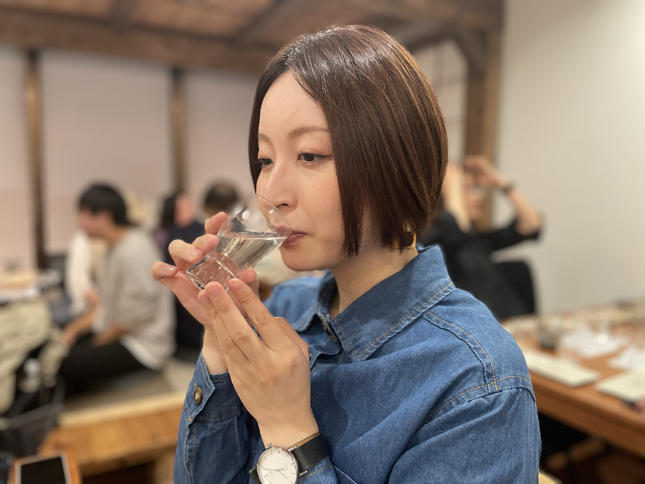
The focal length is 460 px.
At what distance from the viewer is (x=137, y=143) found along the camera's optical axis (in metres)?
5.41

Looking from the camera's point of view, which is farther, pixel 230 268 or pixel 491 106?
pixel 491 106

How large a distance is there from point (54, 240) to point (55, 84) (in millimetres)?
1669

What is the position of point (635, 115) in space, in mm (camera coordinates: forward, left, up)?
(2822, -1915, 771)

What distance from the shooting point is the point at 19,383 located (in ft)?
7.79

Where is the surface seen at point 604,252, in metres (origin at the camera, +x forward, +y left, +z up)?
(3.19, -1.95, -0.07)

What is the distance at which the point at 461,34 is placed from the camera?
3.79 metres

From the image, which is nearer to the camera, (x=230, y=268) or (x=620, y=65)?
(x=230, y=268)

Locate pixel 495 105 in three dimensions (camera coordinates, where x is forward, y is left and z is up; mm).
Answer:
(3932, -1472, 1165)

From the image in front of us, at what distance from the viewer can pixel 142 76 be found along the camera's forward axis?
5.38 metres

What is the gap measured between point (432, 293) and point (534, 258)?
11.3ft

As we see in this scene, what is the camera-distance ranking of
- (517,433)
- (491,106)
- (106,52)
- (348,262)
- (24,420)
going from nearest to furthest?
(517,433), (348,262), (24,420), (491,106), (106,52)

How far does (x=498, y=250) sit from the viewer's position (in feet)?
9.23

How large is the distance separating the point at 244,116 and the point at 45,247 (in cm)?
275

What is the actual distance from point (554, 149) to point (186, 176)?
13.3 ft

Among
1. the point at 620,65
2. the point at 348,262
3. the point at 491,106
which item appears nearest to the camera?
the point at 348,262

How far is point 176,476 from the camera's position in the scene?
2.71ft

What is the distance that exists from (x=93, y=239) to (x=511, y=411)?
3415 millimetres

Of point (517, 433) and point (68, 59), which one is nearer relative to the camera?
point (517, 433)

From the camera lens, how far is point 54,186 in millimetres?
5012

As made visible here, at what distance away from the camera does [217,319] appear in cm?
62

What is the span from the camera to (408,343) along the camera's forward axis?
2.29 feet

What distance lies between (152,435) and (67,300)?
3.41m
